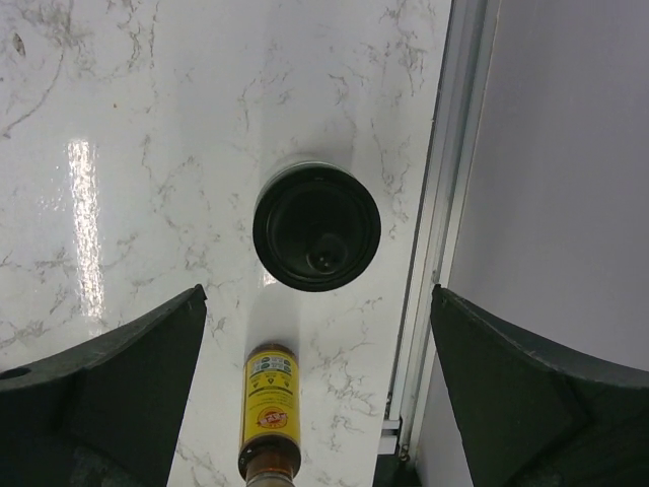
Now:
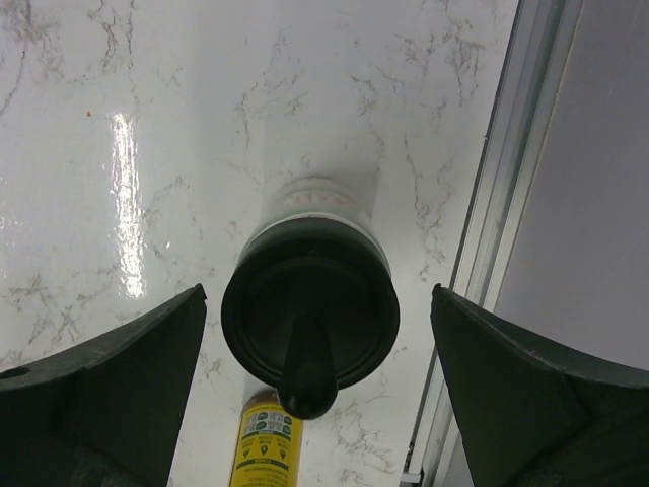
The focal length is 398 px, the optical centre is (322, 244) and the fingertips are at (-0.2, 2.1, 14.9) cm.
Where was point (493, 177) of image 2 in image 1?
[441, 154]
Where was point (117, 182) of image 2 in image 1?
[137, 162]
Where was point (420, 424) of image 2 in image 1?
[396, 370]
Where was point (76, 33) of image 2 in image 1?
[107, 41]
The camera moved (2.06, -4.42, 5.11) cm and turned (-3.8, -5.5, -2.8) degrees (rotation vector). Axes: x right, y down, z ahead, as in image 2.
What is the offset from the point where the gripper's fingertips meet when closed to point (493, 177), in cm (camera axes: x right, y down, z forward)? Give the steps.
In image 1: (441, 154)
Lens distortion: small
Corrected for the turn = (441, 154) rotated by (3.8, 5.5, 2.8) degrees = (492, 129)
Disparity in y = 129 − 177 = -48 px
Pixels from centre = 129 − 244 = -115 px
Depth = (focal length × move down − pixels from centre × move ahead) / disparity = (398 × (-4.42) − (-115) × 5.11) / (-48) = (-1759.16 − (-587.65)) / (-48) = -1171.51 / (-48) = 24.4 cm
Right of the camera = (x − centre x) × depth / focal length = (493 − 322) × 24.4 / 398 = 10.5 cm
Down from the camera = (y − centre y) × depth / focal length = (177 − 244) × 24.4 / 398 = -4.1 cm
Offset = (right, down, depth) − fingertips = (10.5, -4.1, 24.4) − (-0.2, 2.1, 14.9) = (10.7, -6.2, 9.5) cm
Is that point where the fingertips would close? no
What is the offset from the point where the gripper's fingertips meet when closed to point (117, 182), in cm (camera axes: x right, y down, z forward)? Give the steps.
In image 1: (137, 162)
Lens distortion: small
Corrected for the turn = (137, 162) rotated by (3.8, 5.5, 2.8) degrees = (184, 130)
Disparity in x = 184 − 117 = 67 px
Pixels from centre = 184 − 322 = -138 px
Depth = (focal length × move right − pixels from centre × move ahead) / disparity = (398 × 2.06 − (-138) × 5.11) / 67 = (819.88 − (-705.18)) / 67 = 1525.06 / 67 = 22.8 cm
Right of the camera = (x − centre x) × depth / focal length = (117 − 322) × 22.8 / 398 = -11.7 cm
Down from the camera = (y − centre y) × depth / focal length = (182 − 244) × 22.8 / 398 = -3.6 cm
Offset = (right, down, depth) − fingertips = (-11.7, -3.6, 22.8) − (-0.2, 2.1, 14.9) = (-11.5, -5.7, 7.9) cm
Is that point where the fingertips would close? no
